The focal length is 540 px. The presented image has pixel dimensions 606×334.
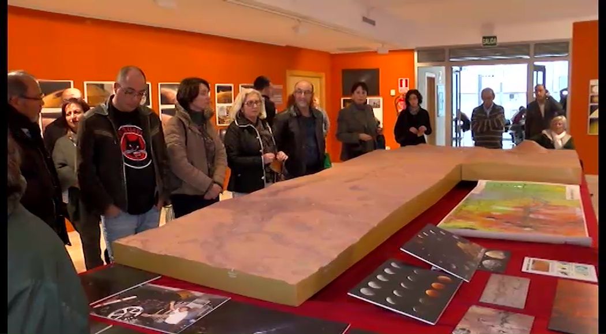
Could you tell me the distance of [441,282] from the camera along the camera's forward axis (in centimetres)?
144

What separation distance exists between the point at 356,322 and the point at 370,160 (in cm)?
223

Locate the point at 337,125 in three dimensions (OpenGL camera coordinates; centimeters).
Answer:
(32, 39, -500)

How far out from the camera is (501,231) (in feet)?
6.34

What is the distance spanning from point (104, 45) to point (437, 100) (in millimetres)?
6208

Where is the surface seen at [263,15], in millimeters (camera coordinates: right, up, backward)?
(-421, 1613, -5770)

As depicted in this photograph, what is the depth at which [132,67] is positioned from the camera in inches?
104

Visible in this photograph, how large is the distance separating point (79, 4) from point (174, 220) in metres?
3.75

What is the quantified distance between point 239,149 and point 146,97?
3.07 m

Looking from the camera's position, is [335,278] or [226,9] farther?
[226,9]

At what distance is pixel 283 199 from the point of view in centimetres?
216

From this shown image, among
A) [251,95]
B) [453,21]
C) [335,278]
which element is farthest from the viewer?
[453,21]

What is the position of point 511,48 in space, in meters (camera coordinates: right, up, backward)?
(3.54, 2.01, -9.20)

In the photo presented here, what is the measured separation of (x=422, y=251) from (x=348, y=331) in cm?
51

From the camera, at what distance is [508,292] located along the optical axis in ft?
4.67

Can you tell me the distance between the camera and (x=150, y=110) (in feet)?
9.38

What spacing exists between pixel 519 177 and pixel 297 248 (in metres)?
1.89

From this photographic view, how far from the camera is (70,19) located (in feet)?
17.4

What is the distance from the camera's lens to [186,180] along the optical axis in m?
3.05

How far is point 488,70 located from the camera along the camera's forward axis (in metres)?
9.67

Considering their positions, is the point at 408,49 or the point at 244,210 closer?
the point at 244,210

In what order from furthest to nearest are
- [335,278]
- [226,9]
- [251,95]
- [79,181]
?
[226,9], [251,95], [79,181], [335,278]

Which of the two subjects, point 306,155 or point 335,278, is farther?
point 306,155
